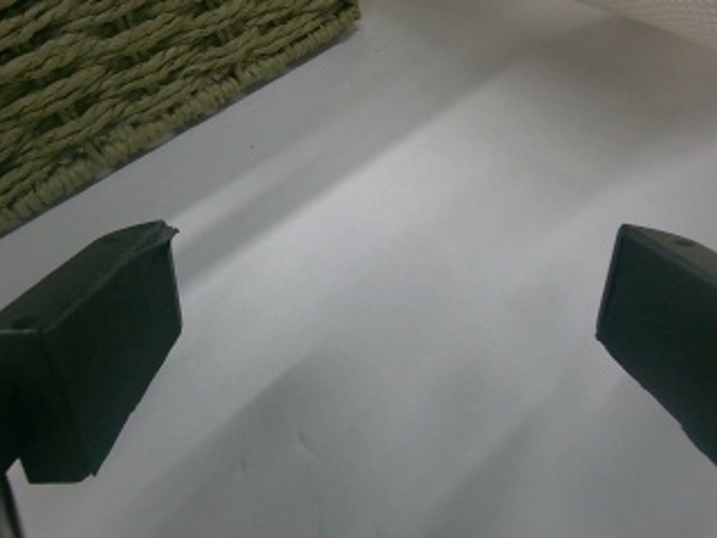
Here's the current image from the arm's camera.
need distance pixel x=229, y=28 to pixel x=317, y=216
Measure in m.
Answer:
0.068 m
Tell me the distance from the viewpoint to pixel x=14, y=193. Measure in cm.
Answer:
13.8 cm
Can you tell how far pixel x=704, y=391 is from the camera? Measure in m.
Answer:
0.072 m
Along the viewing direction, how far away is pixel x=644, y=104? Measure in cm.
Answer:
17.5 cm
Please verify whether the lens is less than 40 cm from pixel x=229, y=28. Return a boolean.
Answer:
true
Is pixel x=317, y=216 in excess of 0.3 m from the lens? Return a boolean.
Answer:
false
